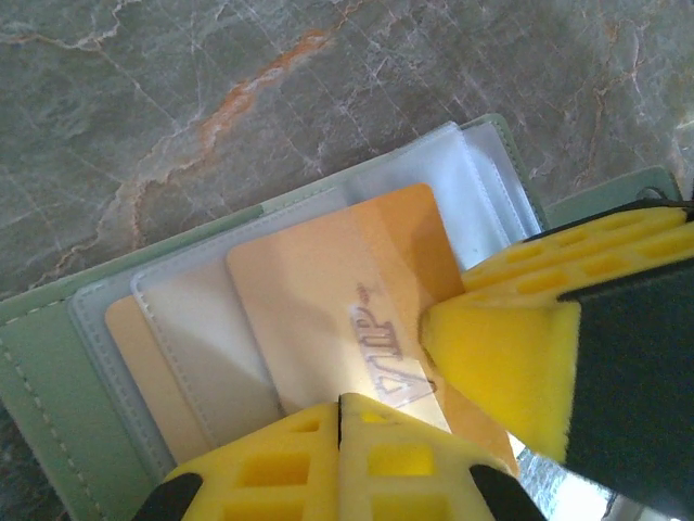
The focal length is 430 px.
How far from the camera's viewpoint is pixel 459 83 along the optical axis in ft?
0.50

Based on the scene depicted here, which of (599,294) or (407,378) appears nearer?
(599,294)

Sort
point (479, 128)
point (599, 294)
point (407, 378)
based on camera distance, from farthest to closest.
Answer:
point (479, 128), point (407, 378), point (599, 294)

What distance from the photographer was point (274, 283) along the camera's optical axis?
9.3 cm

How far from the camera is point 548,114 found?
181mm

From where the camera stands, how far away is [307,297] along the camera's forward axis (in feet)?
0.31

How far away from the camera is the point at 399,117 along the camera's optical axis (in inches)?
5.31

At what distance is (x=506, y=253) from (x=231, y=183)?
7.8 centimetres

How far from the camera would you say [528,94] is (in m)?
0.18

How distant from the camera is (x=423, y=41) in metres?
0.15

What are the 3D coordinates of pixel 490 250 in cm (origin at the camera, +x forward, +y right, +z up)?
(13.6, 4.8, 0.4)

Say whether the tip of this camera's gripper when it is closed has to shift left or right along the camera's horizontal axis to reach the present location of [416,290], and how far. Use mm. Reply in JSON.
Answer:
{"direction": "right", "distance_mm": 18}

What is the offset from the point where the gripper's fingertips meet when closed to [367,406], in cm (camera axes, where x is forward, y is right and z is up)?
(-0.9, 0.4, 0.6)

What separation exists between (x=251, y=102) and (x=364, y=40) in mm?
48

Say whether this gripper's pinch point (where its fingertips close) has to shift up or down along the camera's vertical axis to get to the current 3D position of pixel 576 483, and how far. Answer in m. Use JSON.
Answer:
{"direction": "down", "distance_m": 0.045}

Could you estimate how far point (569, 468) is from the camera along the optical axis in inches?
3.32

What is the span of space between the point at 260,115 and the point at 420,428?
0.272ft

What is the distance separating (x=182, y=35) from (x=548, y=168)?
14.4 centimetres

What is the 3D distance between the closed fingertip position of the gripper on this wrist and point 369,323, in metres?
0.02

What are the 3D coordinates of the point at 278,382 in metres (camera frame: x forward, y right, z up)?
(0.091, -0.014, -0.026)

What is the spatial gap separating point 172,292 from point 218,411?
0.085ft

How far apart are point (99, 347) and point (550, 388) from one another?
88 millimetres

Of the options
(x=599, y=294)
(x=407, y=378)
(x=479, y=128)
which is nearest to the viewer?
(x=599, y=294)

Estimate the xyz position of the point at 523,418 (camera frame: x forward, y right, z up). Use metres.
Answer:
(0.089, 0.038, -0.033)

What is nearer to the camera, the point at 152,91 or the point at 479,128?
the point at 152,91

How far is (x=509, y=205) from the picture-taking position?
0.15m
